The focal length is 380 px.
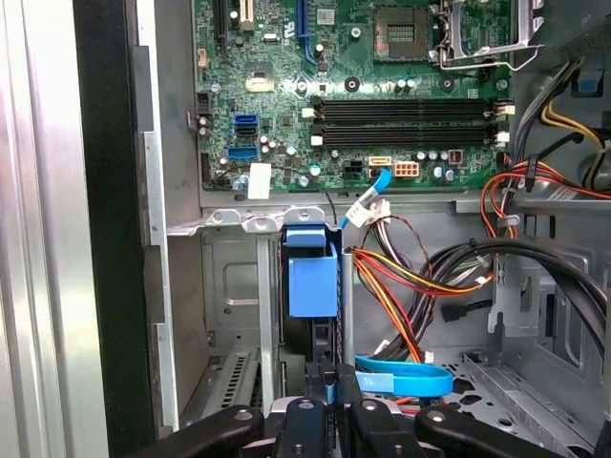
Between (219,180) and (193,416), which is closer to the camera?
(193,416)

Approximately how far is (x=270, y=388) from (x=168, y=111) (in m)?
0.175

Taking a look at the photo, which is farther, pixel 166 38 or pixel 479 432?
pixel 166 38

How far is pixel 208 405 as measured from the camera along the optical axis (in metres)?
0.231

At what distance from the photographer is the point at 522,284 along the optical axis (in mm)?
267

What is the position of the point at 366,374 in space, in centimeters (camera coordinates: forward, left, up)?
(16.1, -2.6, -6.0)

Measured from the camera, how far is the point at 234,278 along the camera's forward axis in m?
0.318

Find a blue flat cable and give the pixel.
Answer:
(405, 381)

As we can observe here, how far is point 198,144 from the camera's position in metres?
0.293

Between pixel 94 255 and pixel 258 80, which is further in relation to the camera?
pixel 258 80

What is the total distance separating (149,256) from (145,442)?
0.076m

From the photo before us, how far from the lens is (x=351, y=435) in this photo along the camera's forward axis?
0.351 ft

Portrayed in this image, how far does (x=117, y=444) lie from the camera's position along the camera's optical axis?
15.1 centimetres

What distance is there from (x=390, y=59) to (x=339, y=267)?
0.643 feet

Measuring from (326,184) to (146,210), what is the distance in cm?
17.3

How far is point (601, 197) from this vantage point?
259 millimetres

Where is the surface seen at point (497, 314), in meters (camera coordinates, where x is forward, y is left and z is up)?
(0.274, -0.141, -0.059)

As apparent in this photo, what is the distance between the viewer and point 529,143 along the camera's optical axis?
12.23 inches

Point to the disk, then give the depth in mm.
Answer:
[314,276], 163 mm
